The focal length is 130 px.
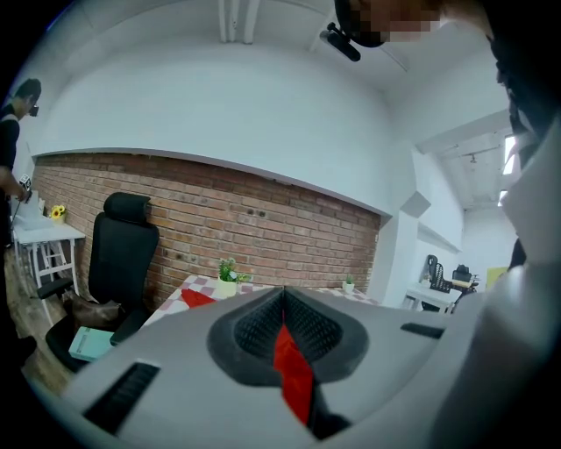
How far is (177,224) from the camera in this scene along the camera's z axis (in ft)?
2.232

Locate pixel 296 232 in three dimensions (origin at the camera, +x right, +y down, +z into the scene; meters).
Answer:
(0.106, 0.061, 0.869)

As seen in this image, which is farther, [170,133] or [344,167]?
[344,167]

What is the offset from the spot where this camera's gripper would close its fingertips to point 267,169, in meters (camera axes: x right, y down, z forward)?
(-0.077, -0.343, 0.572)

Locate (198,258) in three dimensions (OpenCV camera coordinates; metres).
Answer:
(-0.492, 0.208, 0.710)

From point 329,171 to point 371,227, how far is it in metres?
0.675

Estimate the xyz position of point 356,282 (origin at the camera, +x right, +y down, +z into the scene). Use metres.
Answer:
(0.653, 0.513, 1.003)

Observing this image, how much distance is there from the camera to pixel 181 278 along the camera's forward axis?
2.222 ft

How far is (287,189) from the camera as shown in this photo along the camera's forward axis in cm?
85.6

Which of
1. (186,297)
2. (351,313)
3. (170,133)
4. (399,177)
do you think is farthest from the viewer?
(399,177)

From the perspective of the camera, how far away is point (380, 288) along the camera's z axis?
91.4cm

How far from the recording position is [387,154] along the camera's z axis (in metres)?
0.971

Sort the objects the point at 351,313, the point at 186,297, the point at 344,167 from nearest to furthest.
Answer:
the point at 351,313 < the point at 186,297 < the point at 344,167

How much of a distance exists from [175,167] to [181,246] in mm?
501

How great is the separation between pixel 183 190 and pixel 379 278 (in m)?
1.623

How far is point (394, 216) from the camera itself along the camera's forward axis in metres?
0.936

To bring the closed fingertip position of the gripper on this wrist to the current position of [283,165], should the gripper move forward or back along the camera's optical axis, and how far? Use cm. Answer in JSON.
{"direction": "forward", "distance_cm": 59.5}

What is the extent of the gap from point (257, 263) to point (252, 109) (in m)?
0.966

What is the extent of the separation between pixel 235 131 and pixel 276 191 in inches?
16.99

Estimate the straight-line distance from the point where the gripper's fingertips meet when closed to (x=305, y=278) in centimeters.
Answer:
85.6

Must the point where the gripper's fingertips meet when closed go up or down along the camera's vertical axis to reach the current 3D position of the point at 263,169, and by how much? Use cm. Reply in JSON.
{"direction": "up", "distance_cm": 34.2}

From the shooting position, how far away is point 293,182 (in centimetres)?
78.1

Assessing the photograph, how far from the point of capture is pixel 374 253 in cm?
106.3

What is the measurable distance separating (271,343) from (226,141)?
0.816m

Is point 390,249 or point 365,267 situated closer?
point 390,249

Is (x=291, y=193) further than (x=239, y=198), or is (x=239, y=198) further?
(x=291, y=193)

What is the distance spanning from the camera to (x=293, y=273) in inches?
33.81
